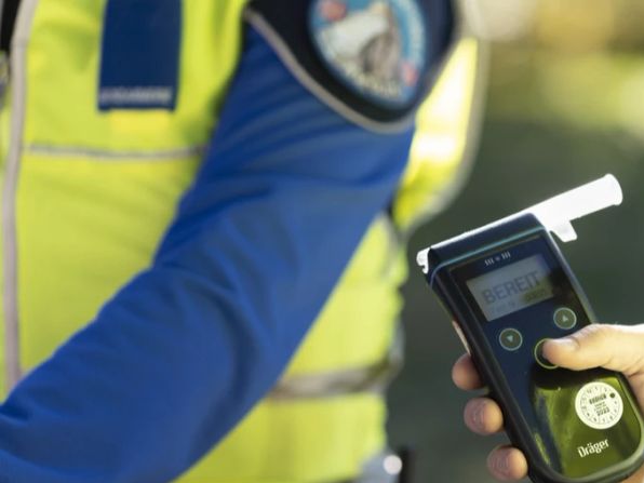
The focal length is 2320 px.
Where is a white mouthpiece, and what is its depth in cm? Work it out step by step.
Pixel: (560, 211)
Opposite edges: (417, 260), (620, 189)
Size in the image = √((620 - 417)² + (260 - 189)²) = 215 px
Real size ≈ 10.5 cm
Distance from the camera = focal length · real size / size in the image = 2320 · 10.5 / 215 = 113.3 cm
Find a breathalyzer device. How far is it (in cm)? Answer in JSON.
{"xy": [514, 331], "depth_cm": 109.8}
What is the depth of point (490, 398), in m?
1.08
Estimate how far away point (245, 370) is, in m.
1.23
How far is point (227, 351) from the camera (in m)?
1.22
